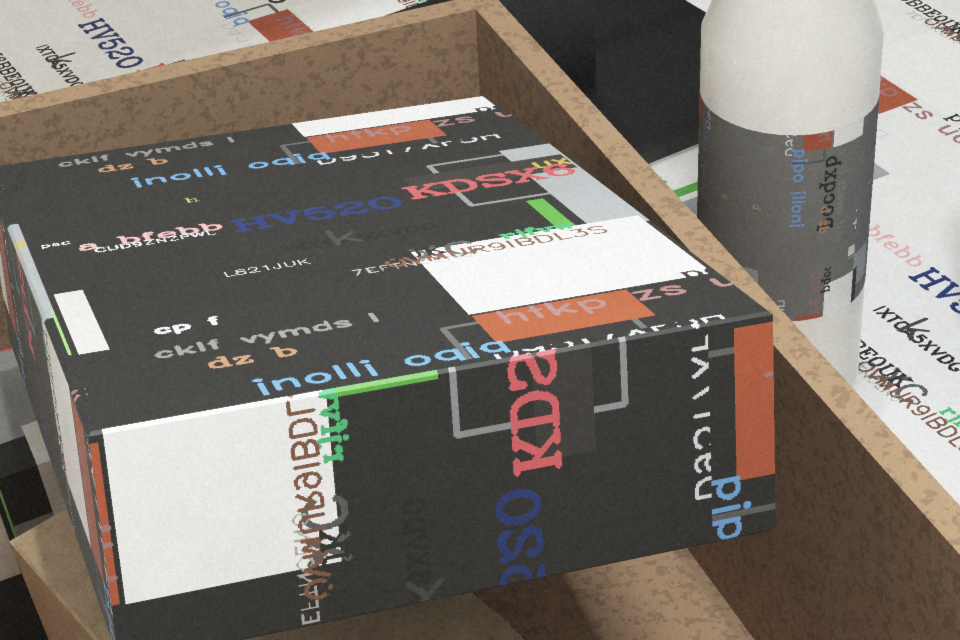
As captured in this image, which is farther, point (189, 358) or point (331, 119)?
point (331, 119)

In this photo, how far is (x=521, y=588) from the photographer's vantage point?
0.708 meters

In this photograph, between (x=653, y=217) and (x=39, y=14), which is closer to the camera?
(x=653, y=217)

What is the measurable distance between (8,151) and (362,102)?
0.418 ft

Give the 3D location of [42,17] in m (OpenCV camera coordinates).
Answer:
(-0.211, -0.146, 1.054)

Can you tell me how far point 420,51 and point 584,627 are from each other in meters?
0.221

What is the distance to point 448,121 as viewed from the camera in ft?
2.210

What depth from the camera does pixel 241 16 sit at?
1046mm

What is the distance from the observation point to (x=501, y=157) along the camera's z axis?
0.635 m

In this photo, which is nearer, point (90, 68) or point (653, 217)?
point (653, 217)

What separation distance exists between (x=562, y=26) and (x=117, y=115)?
24.7cm

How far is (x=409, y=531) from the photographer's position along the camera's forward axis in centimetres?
49.8

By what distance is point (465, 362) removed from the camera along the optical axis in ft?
1.610

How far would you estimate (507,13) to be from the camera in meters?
0.779

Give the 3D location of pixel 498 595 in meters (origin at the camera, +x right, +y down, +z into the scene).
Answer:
(0.006, 0.089, 0.705)

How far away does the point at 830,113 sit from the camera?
711mm

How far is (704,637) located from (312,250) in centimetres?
20.2
